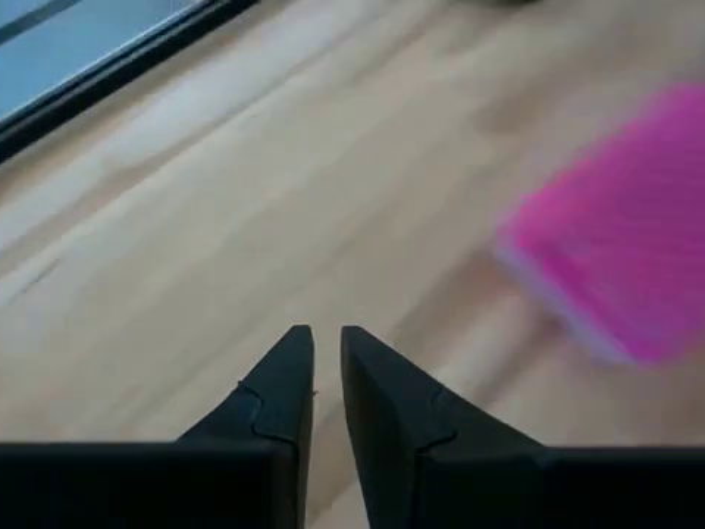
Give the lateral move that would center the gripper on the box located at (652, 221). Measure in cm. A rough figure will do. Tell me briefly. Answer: 22 centimeters right or so.
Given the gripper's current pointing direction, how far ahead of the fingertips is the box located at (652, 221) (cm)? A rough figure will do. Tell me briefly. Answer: 19 centimeters in the pointing direction.
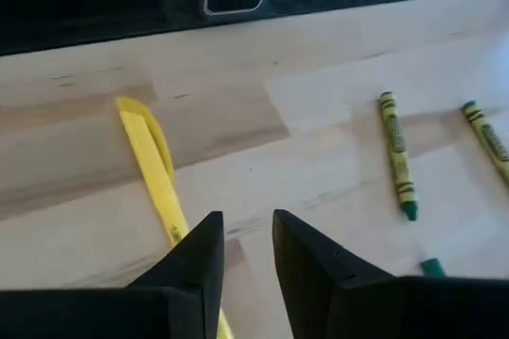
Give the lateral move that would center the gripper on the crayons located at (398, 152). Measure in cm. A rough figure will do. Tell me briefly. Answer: 10 centimeters right or so.
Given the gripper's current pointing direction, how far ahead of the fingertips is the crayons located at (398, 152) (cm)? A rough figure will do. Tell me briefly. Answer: 9 centimeters in the pointing direction.
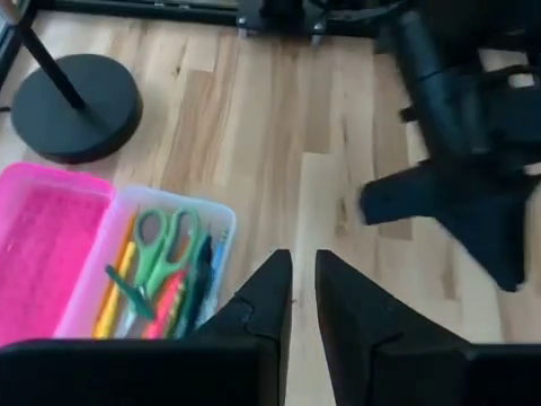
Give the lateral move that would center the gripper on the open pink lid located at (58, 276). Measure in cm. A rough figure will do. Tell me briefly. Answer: 24 centimeters left or so.
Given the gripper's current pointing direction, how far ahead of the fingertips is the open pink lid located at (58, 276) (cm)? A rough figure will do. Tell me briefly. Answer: 24 centimeters in the pointing direction.
